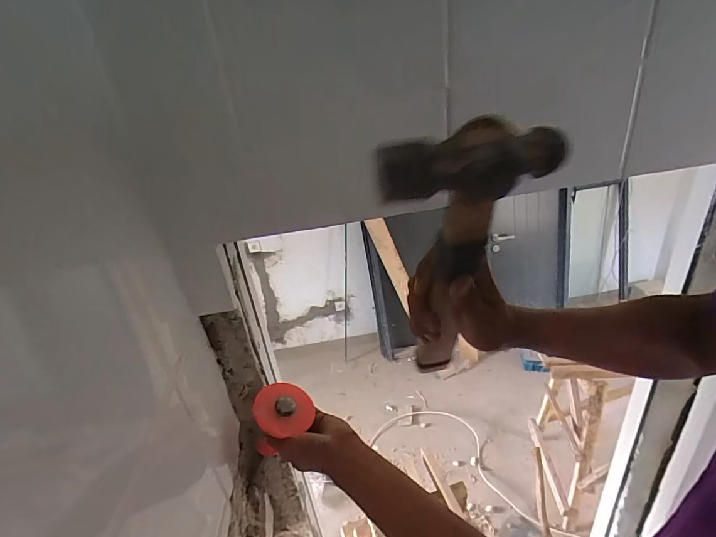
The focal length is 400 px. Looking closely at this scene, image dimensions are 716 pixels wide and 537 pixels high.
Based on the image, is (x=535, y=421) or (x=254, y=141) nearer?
(x=254, y=141)

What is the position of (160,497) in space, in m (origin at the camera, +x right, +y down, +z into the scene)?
(-0.239, 0.278, 0.477)

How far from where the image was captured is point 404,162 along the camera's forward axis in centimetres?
22.0

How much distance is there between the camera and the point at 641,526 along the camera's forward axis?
0.873 m

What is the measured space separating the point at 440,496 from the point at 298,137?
59.84 inches

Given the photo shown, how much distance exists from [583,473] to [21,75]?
2427 mm

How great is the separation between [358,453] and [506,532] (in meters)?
2.212

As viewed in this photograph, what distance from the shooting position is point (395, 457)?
8.706 ft

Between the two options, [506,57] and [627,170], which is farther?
[627,170]

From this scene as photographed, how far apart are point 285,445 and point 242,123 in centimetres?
35.3

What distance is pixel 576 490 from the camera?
1.951m

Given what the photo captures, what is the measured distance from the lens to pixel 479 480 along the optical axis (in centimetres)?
237.1

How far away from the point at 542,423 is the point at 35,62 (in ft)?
9.129

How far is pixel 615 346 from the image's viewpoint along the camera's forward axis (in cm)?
39.3

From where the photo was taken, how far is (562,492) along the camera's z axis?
7.136 ft

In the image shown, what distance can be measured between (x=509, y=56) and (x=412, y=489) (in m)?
0.452

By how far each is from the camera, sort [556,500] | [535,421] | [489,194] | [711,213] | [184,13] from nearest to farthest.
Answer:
[489,194] → [184,13] → [711,213] → [556,500] → [535,421]

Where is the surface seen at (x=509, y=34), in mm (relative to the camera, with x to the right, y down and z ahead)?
(140, -215, 376)

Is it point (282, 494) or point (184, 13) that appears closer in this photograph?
point (184, 13)

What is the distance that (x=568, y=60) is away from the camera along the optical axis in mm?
459

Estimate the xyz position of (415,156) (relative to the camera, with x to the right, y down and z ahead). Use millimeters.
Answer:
(31, -60, 218)

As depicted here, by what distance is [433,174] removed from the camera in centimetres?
22.4

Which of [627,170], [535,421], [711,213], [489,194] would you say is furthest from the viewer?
[535,421]
